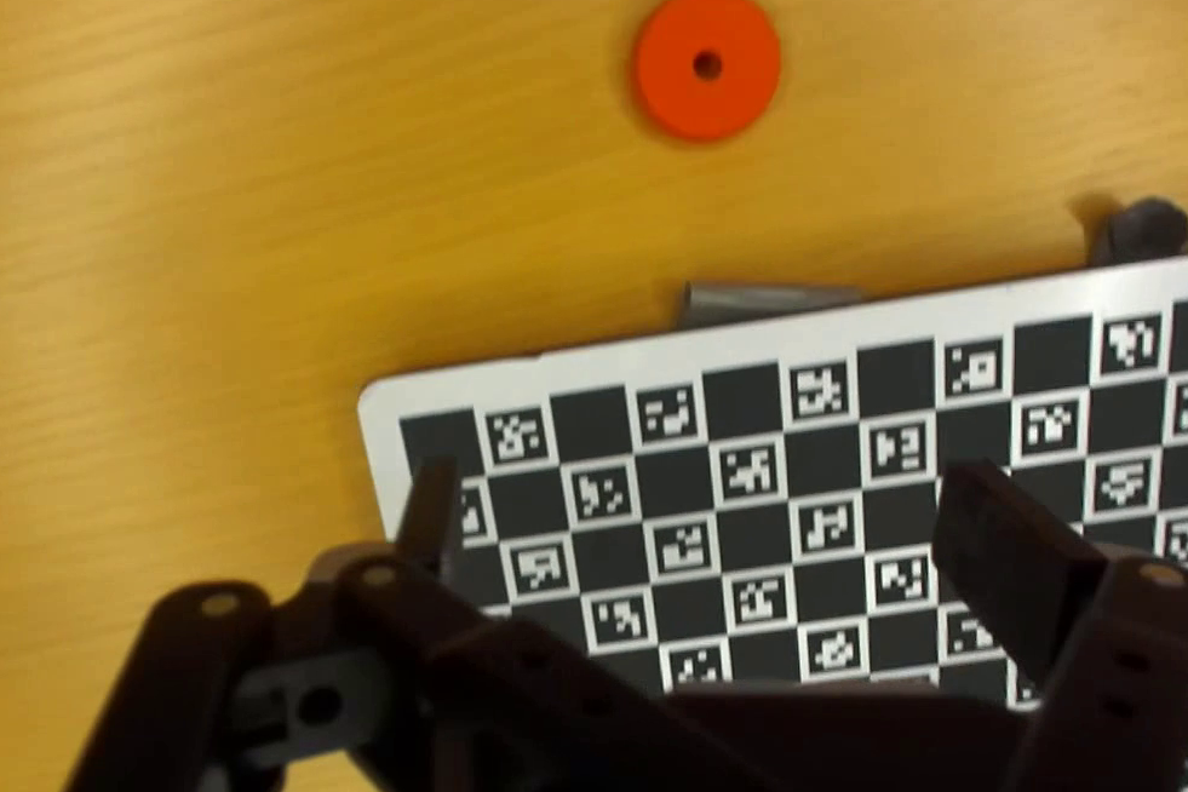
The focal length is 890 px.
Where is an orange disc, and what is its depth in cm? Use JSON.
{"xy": [706, 49], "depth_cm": 22.1}
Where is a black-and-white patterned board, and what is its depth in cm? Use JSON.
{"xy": [701, 464], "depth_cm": 23.8}
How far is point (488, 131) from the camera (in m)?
0.23
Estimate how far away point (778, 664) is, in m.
0.26
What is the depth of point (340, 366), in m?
0.25
